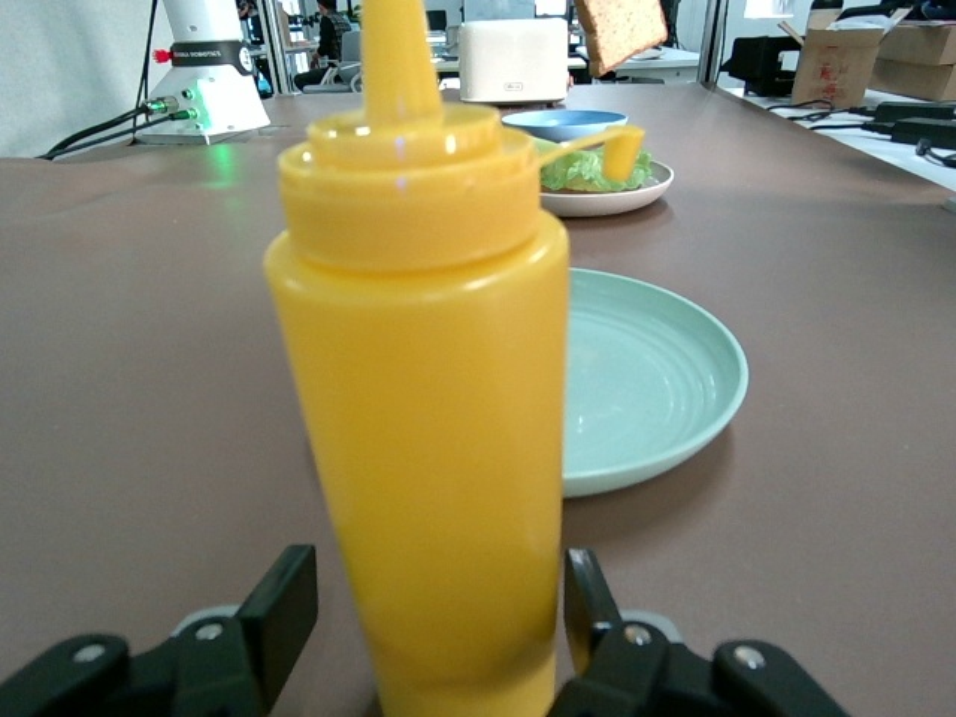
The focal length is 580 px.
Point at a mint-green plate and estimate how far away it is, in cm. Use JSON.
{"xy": [655, 366], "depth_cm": 29.4}
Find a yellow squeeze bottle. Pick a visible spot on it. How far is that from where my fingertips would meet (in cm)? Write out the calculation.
Where the fingertips would meet: pixel (443, 571), depth ≈ 16.4 cm
Yellow squeeze bottle: pixel (416, 269), depth ≈ 7.3 cm
Forward = object depth − fingertip depth = 7.3 − 16.4 = -9.1 cm
Right of the fingertips ≈ 0.2 cm
Down from the fingertips ≈ -7.1 cm
Distance = √(forward² + right² + down²) = √((-9.1)² + 0.2² + (-7.1)²) = 11.5 cm
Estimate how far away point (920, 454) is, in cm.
24.1
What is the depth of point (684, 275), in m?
0.42
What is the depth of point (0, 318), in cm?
38.9
